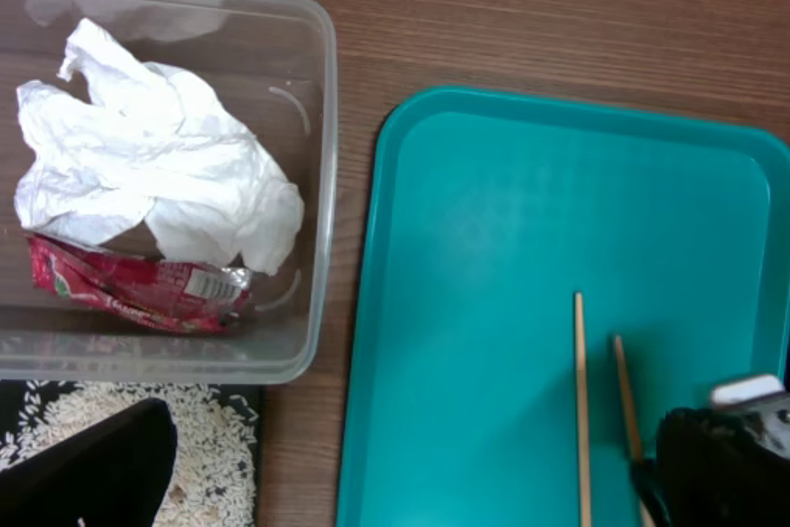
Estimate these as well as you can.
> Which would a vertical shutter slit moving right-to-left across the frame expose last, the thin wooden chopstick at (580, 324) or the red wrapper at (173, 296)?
the red wrapper
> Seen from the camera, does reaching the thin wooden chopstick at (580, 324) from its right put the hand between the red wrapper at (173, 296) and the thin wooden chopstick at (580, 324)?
no
